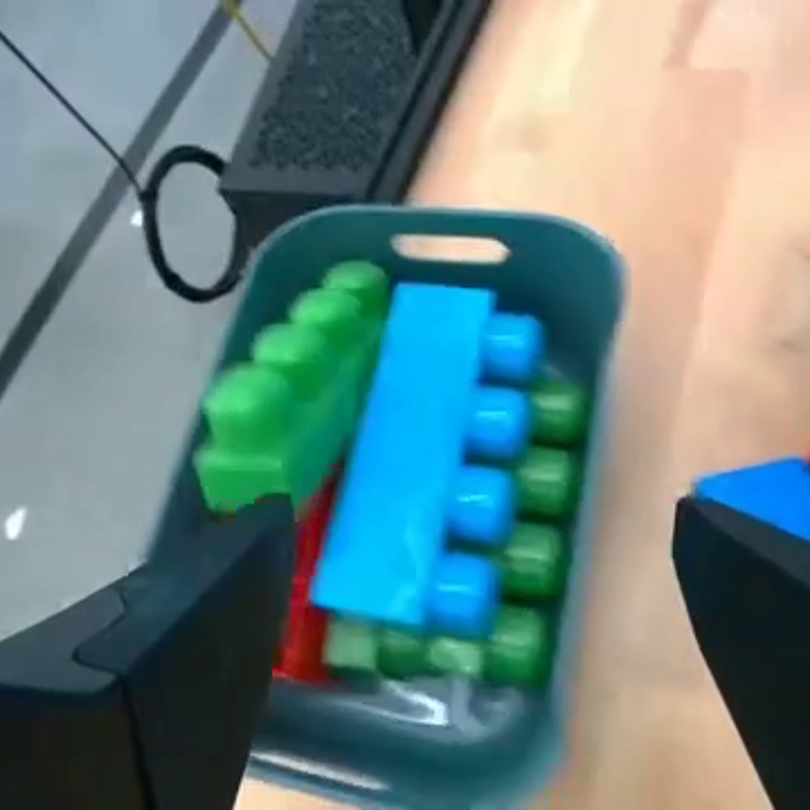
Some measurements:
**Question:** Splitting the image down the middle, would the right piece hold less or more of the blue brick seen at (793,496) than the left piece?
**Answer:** more

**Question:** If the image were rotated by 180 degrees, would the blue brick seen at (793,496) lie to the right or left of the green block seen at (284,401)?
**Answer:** left

